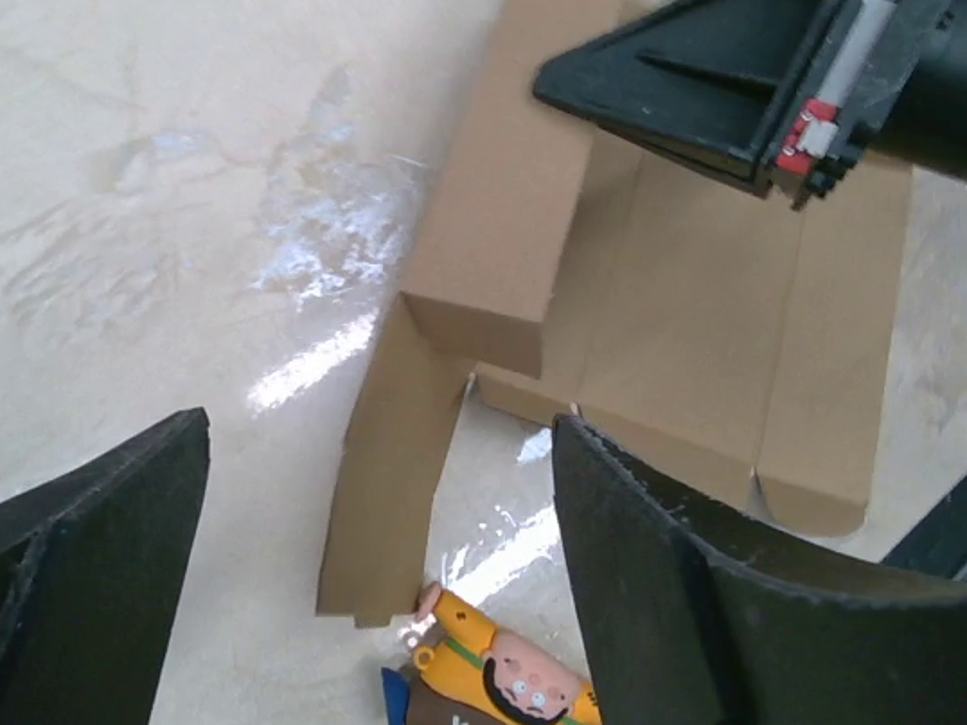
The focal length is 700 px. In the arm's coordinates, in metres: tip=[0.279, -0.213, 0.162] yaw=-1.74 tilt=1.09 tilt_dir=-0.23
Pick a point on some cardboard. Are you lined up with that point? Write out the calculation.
Cardboard: at (710, 321)
Going straight down, the gripper lands at: (357, 449)
Offset right in the image: about 0.174 m
Offset up in the image: about 0.065 m
Image right, in the arm's axes = (cos(yaw), sin(yaw)) = (cos(-1.74), sin(-1.74)) = (-0.168, -0.986)
Image up, in the arm's axes = (-sin(yaw), cos(yaw)) = (0.986, -0.168)
Move = offset right * image right + offset up * image up = 0.174 * (-0.168, -0.986) + 0.065 * (0.986, -0.168) = (0.035, -0.182) m
New position = tip + move = (0.279, -0.213) + (0.035, -0.182) = (0.314, -0.395) m
Distance to move = sqrt(0.035^2 + (-0.182)^2) = 0.185 m
Lined up (within 0.02 m)? 0.185 >= 0.02, so no
